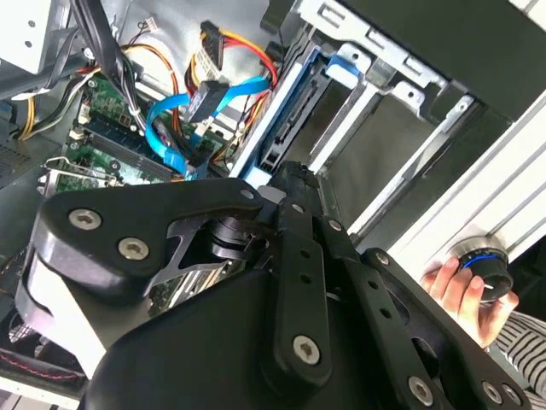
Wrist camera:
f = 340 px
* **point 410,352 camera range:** 7.5 centimeters
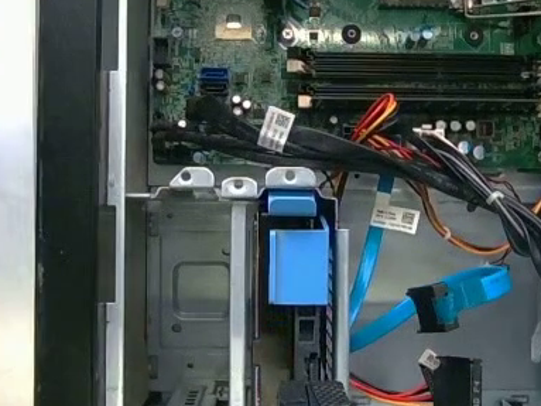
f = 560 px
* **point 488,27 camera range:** 33.9 centimeters
